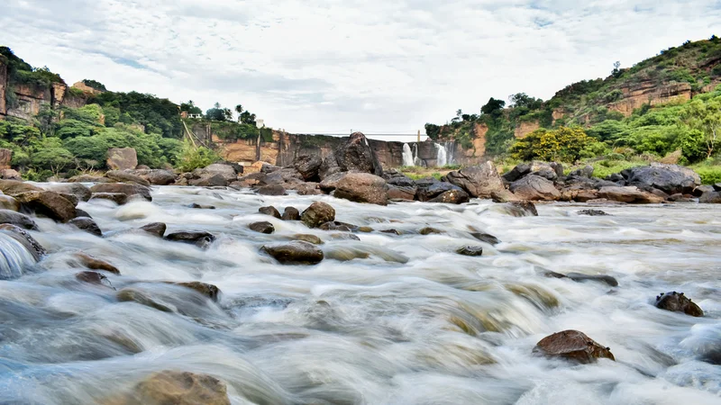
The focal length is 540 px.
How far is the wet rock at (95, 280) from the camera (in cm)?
364.6
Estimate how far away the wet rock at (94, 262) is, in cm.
418.4
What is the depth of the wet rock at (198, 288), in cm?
379.7
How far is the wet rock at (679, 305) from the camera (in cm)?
412.1
